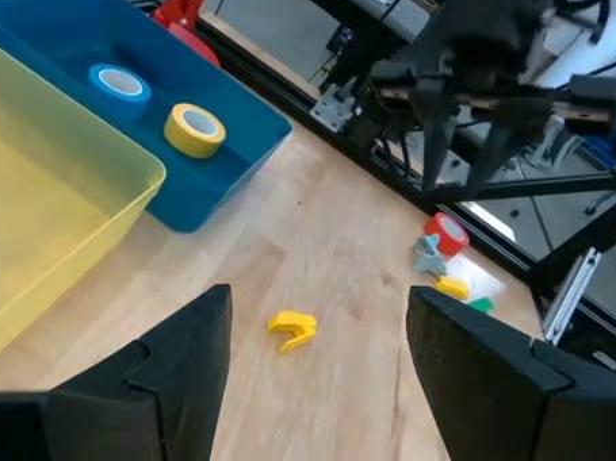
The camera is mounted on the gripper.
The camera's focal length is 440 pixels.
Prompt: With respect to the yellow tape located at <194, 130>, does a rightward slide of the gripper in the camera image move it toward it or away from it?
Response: away from it

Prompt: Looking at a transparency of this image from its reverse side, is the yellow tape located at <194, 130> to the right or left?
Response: right

